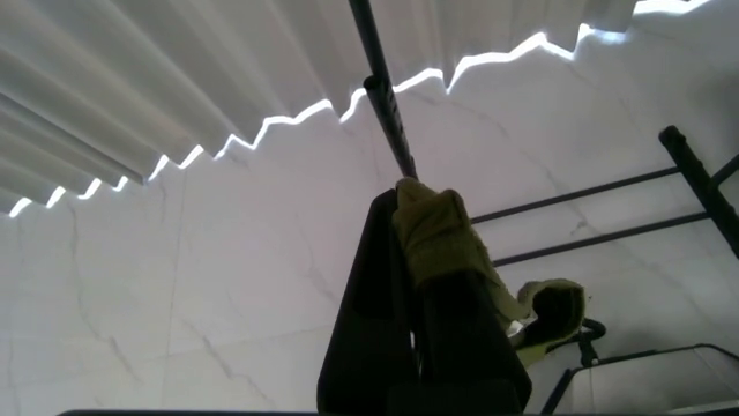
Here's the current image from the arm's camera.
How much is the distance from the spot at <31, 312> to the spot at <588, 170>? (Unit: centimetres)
Roughly 213.4 cm.
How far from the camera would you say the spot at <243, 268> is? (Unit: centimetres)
Roughly 132.5 cm.
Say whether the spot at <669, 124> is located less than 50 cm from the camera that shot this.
No.
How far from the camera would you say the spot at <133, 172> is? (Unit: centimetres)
Roughly 159.3 cm.
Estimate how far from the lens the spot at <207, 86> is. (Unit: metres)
Roughly 1.276 m.
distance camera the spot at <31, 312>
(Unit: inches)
Roughly 59.5 in.
